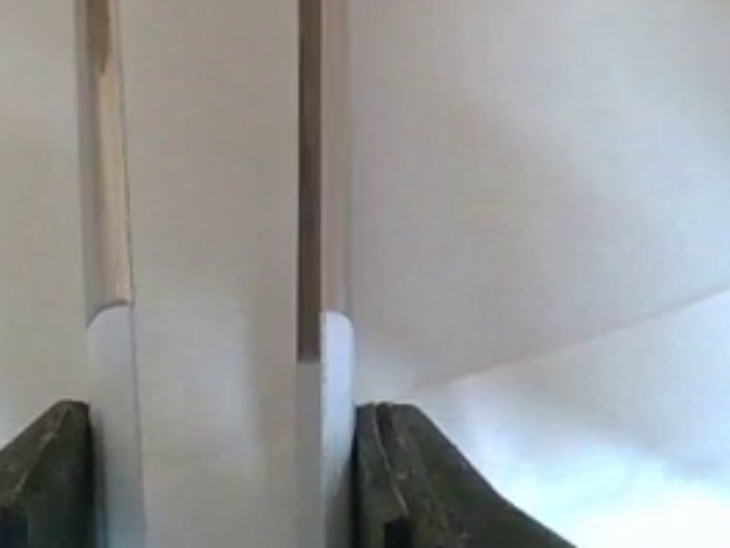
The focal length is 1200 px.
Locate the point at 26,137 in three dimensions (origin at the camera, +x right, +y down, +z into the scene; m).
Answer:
(-0.056, -0.023, 0.197)

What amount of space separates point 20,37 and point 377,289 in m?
0.075

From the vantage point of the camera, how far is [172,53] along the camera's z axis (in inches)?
7.73

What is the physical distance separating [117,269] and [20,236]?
0.061 feet

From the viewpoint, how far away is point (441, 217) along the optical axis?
7.12 inches

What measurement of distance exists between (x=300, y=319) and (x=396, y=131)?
3.2 centimetres

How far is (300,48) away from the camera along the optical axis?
191 mm

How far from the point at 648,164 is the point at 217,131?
2.65 inches

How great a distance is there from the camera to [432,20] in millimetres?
186

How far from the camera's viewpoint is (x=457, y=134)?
0.182 metres

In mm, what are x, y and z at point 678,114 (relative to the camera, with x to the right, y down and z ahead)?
(46, -23, 180)

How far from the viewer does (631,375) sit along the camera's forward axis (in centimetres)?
17.3

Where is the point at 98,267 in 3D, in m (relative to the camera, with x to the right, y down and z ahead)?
(-0.043, -0.001, 0.189)

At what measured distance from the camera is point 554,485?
174mm

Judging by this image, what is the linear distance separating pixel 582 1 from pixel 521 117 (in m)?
0.021

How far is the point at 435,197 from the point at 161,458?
0.057 m

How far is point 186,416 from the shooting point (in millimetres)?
182

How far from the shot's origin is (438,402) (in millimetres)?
178
